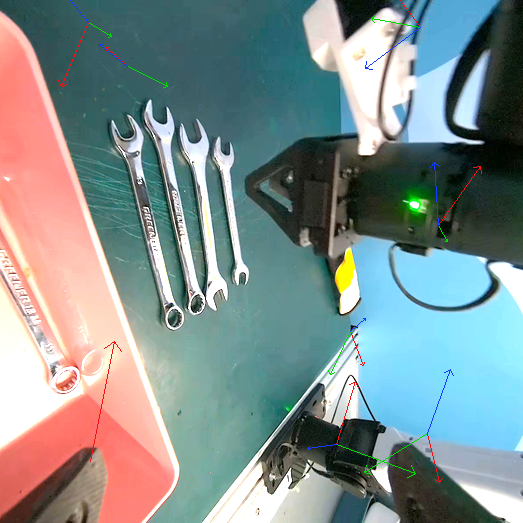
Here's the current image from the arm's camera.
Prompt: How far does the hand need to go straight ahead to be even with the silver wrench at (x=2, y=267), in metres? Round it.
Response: Measured along the approach axis, the fingertips are short of the silver wrench at (x=2, y=267) by 0.09 m.

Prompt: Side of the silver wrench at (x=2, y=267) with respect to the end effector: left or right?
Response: To line up with the silver wrench at (x=2, y=267), the gripper must shift left.

